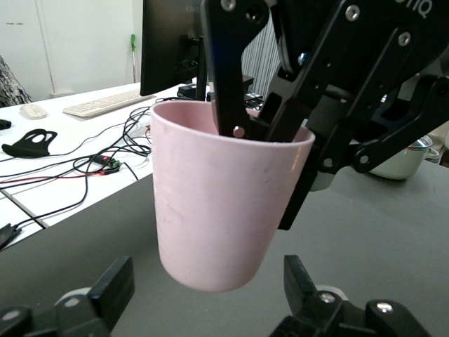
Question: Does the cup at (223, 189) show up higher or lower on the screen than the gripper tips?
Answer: Higher

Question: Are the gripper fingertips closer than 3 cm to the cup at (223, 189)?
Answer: No

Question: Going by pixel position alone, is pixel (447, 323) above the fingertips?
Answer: No

